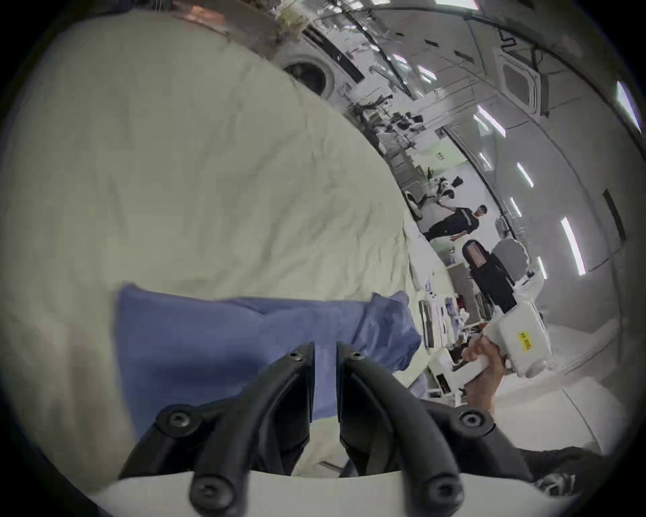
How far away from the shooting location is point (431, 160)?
4230mm

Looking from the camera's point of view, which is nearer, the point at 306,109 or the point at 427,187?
the point at 306,109

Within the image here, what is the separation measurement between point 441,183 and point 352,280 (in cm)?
406.0

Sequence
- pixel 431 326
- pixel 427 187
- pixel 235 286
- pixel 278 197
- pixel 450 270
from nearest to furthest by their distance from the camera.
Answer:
pixel 235 286, pixel 278 197, pixel 431 326, pixel 450 270, pixel 427 187

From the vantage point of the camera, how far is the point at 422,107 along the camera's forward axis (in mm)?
4485

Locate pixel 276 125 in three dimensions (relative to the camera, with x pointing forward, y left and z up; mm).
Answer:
(314, 92, 265)

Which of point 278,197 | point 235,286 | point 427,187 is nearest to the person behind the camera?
point 235,286

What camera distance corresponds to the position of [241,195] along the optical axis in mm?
211

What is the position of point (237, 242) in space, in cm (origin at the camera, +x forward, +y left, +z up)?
(19.0, 9.2, 1.8)

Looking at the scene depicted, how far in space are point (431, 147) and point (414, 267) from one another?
562.3cm

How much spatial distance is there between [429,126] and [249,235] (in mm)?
7568

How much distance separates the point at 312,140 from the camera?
0.404 meters

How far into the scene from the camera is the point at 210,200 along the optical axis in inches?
6.94

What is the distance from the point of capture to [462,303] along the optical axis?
2829 millimetres

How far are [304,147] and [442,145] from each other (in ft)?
19.142

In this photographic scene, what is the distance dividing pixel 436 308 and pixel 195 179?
78.3cm

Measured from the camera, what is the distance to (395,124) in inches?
137.84

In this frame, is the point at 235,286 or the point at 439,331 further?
the point at 439,331

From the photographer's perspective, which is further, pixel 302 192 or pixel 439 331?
pixel 439 331

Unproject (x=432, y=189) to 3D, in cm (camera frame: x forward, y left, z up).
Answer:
(352.5, -235.6, 150.0)

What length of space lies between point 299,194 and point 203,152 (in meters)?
0.160

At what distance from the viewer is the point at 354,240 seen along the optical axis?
0.386 m

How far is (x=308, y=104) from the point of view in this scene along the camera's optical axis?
504 millimetres
